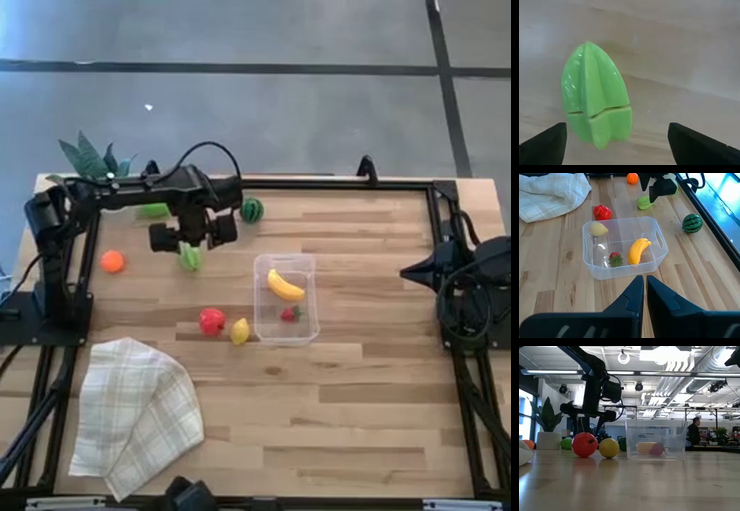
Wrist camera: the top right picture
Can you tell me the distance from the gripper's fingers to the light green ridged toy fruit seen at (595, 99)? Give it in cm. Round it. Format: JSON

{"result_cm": 3}

